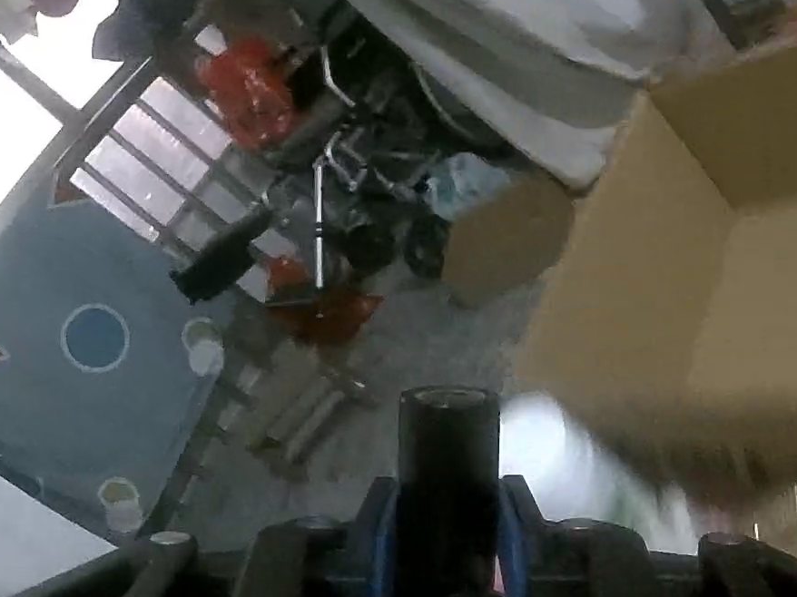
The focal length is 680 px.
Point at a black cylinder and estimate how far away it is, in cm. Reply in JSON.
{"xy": [446, 526], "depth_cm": 11.7}
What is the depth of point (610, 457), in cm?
30.5
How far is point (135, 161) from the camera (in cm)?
206.5
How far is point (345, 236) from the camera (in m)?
2.108
